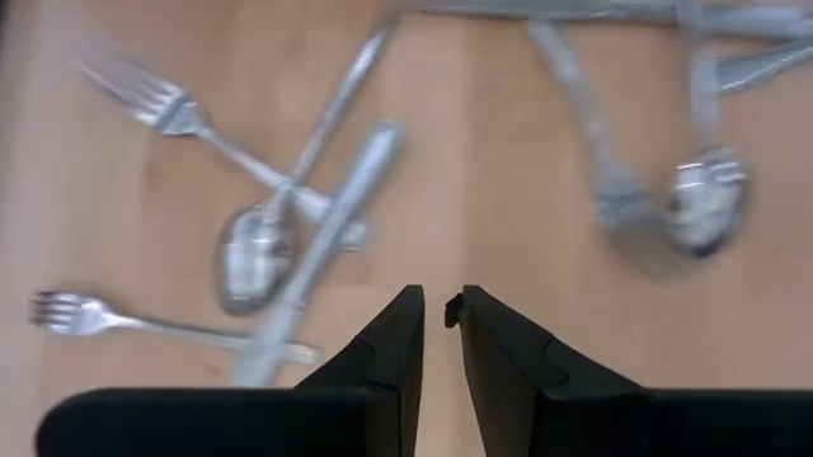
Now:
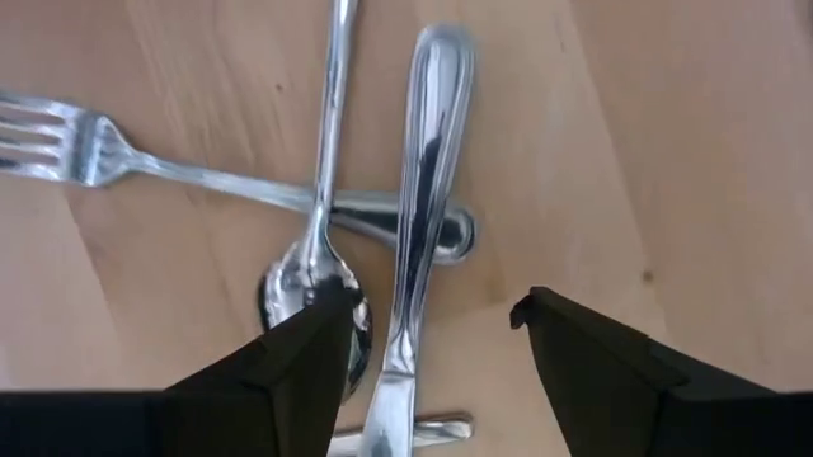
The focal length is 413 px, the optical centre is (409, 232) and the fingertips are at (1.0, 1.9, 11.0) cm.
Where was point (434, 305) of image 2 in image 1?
[328, 273]
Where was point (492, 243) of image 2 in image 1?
[375, 248]
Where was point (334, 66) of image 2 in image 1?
[327, 118]
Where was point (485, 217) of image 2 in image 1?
[377, 232]
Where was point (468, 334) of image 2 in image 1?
[340, 298]
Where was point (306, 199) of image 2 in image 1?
[281, 183]
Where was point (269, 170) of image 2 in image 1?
[269, 160]
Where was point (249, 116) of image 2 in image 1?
[272, 129]
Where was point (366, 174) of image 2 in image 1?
[320, 183]
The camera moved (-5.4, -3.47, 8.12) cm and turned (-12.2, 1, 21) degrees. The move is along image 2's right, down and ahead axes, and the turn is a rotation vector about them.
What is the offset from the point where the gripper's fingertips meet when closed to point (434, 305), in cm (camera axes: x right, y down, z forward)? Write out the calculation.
In image 1: (328, 273)
Lens distortion: small
Corrected for the turn = (328, 273) rotated by (12.2, -1, -21) degrees = (325, 214)
Parallax in x = 325 - 434 = -109 px
Pixels from centre = 325 - 409 = -84 px
Depth = (focal length * move right - pixels from centre * move ahead) / parallax = (413 * (-5.4) - (-84) * 8.12) / (-109) = (-2230.2 - (-682.08)) / (-109) = -1548.12 / (-109) = 14.2 cm
Right of the camera = (x - centre x) * depth / focal length = (434 - 409) * 14.2 / 413 = 0.9 cm
Down from the camera = (y - centre y) * depth / focal length = (305 - 232) * 14.2 / 413 = 2.5 cm
Offset = (right, down, depth) - fingertips = (0.9, 2.5, 14.2) - (1.0, 1.9, 11.0) = (-0.1, 0.6, 3.2) cm
Would the fingertips close on that exact spot? no
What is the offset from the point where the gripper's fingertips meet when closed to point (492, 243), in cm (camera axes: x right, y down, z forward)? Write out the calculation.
In image 1: (375, 248)
Lens distortion: small
Corrected for the turn = (375, 248) rotated by (12.2, -1, -21) degrees = (359, 174)
Parallax in x = 359 - 492 = -133 px
Pixels from centre = 359 - 409 = -50 px
Depth = (focal length * move right - pixels from centre * move ahead) / parallax = (413 * (-5.4) - (-50) * 8.12) / (-133) = (-2230.2 - (-406)) / (-133) = -1824.2 / (-133) = 13.7 cm
Right of the camera = (x - centre x) * depth / focal length = (492 - 409) * 13.7 / 413 = 2.8 cm
Down from the camera = (y - centre y) * depth / focal length = (243 - 232) * 13.7 / 413 = 0.4 cm
Offset = (right, down, depth) - fingertips = (2.8, 0.4, 13.7) - (1.0, 1.9, 11.0) = (1.8, -1.5, 2.7) cm
Would the fingertips close on that exact spot? no
